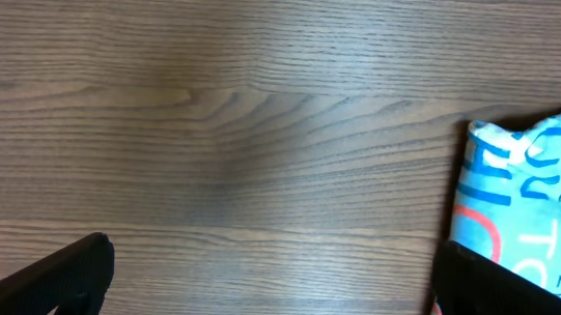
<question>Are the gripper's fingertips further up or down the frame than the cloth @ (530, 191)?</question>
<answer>Down.</answer>
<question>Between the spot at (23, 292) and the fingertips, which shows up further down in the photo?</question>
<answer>The spot at (23, 292).</answer>
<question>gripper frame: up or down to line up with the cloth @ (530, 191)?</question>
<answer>Down.</answer>
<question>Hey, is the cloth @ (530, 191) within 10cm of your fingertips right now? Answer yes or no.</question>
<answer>No.</answer>
